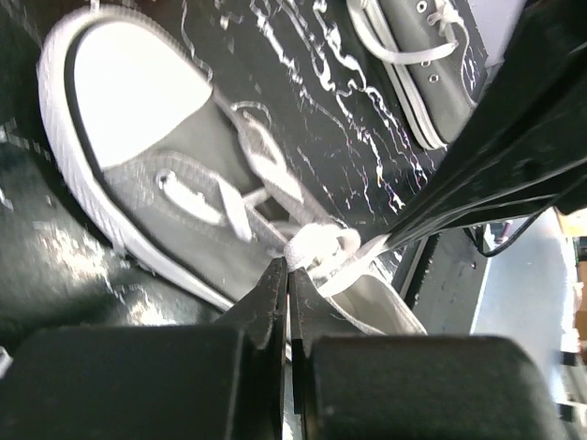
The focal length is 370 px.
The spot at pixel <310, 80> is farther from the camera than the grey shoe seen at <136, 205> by fourteen centimetres.
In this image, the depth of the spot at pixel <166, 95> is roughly sixteen centimetres.
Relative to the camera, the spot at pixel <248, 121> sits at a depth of eighteen centimetres.
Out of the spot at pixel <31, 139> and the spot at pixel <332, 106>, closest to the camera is the spot at pixel <31, 139>.
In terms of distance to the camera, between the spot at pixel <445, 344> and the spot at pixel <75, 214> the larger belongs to the spot at pixel <75, 214>.
